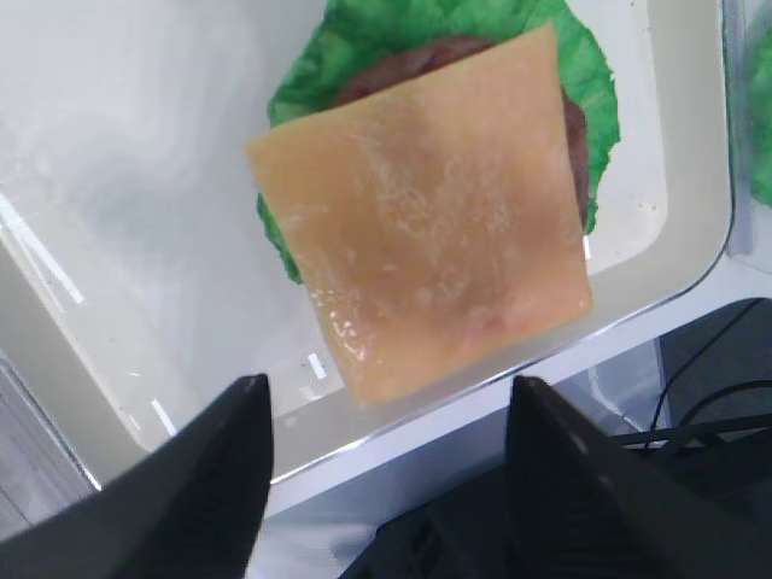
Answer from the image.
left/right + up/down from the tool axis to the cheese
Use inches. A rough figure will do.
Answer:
To center the cheese on the tool axis, the gripper moves 0 in right and 1 in up.
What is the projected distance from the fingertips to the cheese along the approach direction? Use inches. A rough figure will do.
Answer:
Moving straight along its axis, the tool tip reaches the level of the cheese after 2 in.
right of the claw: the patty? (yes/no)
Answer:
Yes.
